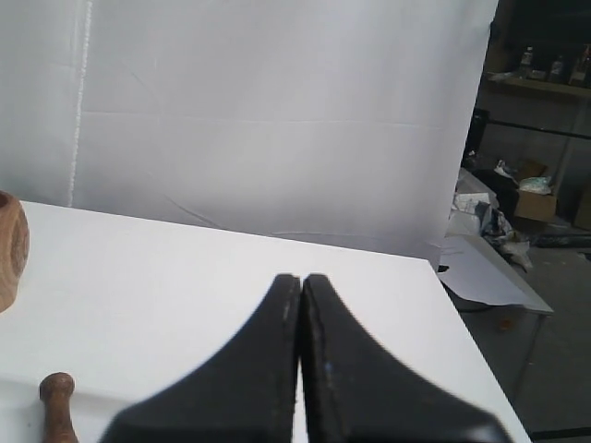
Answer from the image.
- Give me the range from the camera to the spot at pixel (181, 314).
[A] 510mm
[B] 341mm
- [A]
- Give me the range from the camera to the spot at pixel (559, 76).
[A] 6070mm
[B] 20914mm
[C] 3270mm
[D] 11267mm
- [C]
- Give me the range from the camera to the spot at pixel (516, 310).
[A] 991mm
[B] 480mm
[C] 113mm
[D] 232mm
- [A]
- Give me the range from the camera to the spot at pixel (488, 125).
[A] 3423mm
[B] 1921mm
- [A]
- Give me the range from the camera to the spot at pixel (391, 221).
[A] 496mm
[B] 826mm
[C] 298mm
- [B]
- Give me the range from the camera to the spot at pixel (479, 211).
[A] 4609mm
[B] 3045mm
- [B]
